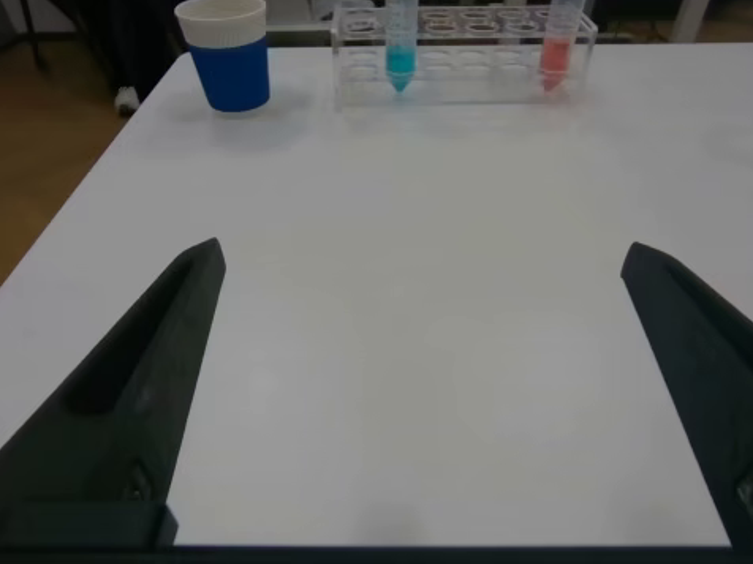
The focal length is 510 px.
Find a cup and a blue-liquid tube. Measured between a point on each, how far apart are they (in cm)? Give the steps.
Cup: at (242, 71), depth ≈ 44.8 cm
Blue-liquid tube: at (401, 18), depth ≈ 44.4 cm
Difference across the image ≈ 14.6 cm
Depth difference = 44.8 - 44.4 = 0.4 cm
Straight-line distance = √(difference across the image² + depth difference²) = √(14.6² + 0.4²) = 14.6 cm
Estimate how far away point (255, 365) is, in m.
0.276
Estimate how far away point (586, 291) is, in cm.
31.4
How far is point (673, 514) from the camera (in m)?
0.219
